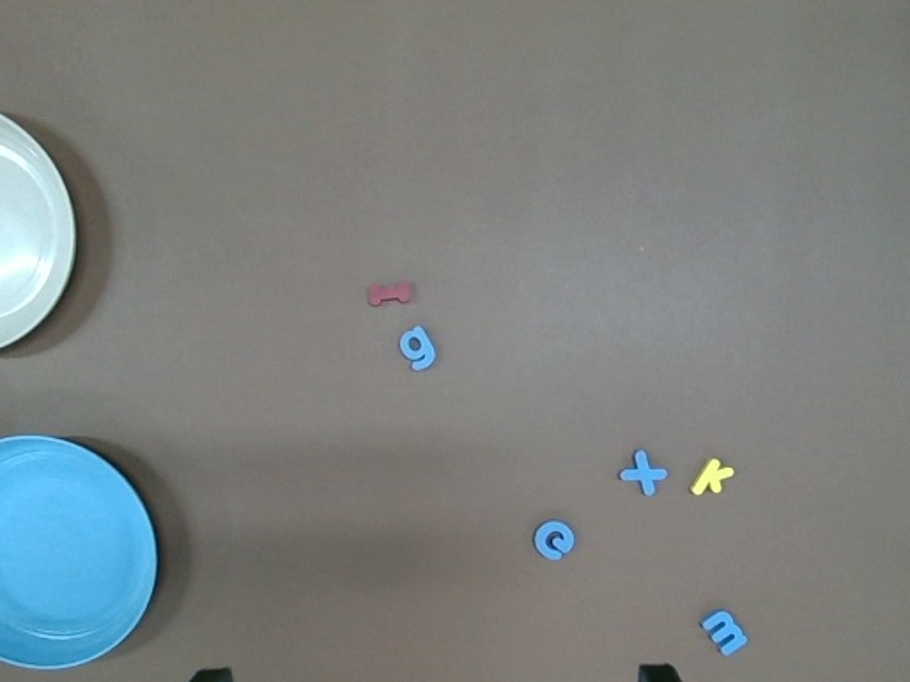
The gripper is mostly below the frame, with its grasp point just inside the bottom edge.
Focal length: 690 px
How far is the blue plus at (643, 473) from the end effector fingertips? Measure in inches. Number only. 16.9
